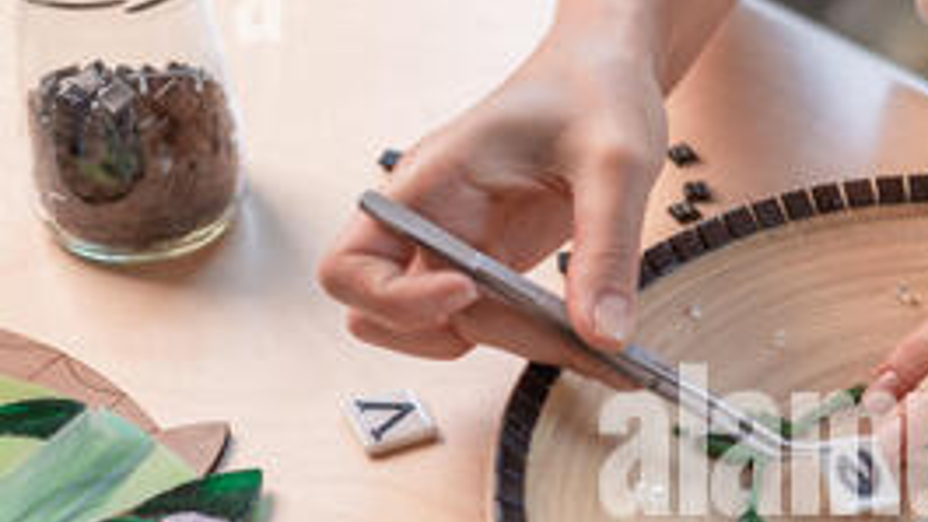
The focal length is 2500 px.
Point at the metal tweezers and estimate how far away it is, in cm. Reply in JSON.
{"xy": [565, 331], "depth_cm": 75.4}
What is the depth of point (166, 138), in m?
0.82
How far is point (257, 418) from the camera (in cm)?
79.1
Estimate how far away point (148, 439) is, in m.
0.77
